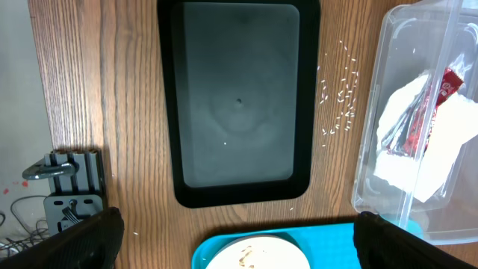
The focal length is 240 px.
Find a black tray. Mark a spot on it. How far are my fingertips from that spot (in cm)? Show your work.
Where the fingertips would meet: pixel (237, 221), depth ≈ 9.5 cm
Black tray: pixel (240, 45), depth ≈ 31.6 cm
Ahead = object depth − fingertip depth = 31.6 − 9.5 = 22.1 cm
Right of the fingertips ≈ 0.1 cm
Down from the fingertips ≈ -15.1 cm
Total distance = √(ahead² + right² + down²) = √(22.1² + 0.1² + (-15.1)²) = 26.8 cm
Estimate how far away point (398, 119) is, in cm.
35.1
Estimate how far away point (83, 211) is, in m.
0.32
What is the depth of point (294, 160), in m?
0.37
